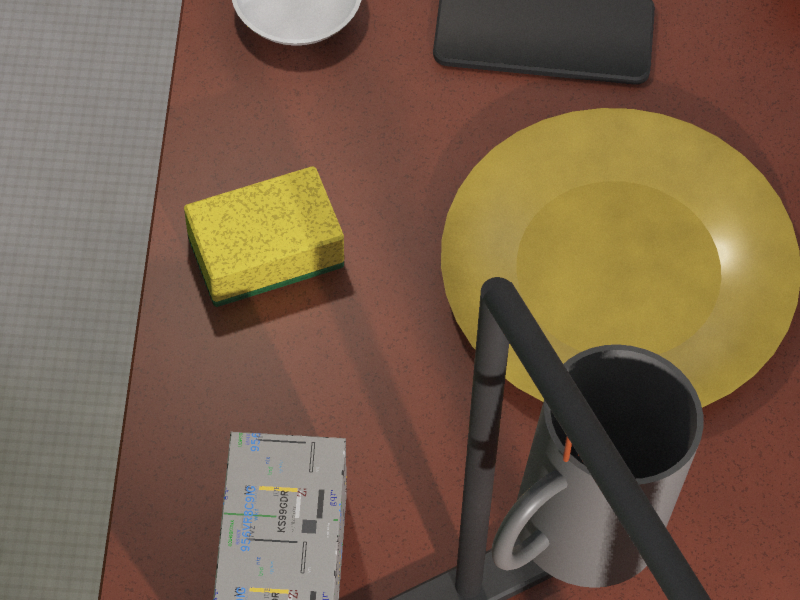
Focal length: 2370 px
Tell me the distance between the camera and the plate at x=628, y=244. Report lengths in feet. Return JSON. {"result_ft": 5.0}
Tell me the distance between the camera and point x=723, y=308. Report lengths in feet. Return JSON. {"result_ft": 4.9}
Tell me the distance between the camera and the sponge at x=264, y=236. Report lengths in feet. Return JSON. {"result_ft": 4.9}
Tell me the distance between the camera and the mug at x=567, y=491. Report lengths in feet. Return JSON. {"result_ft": 3.7}
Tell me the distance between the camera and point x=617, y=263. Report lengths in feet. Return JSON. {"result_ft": 5.0}
